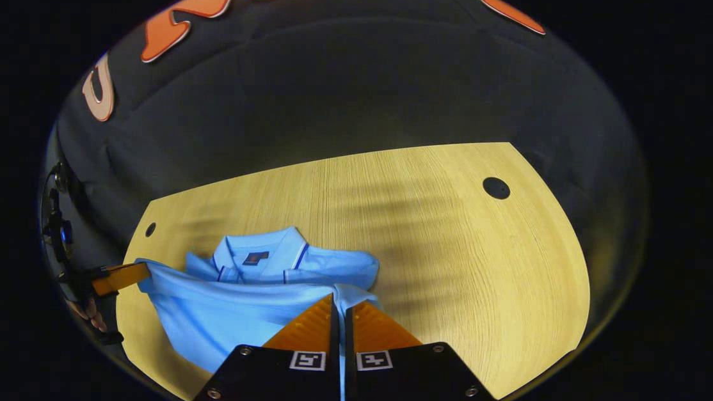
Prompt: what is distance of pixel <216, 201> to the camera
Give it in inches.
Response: 15.0 inches

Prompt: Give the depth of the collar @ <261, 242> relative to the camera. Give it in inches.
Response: 11.0 inches

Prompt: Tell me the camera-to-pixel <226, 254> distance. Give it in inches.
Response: 10.4 inches

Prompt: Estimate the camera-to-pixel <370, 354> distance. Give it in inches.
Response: 2.5 inches

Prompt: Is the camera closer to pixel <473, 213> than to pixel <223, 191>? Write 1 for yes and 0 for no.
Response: 1

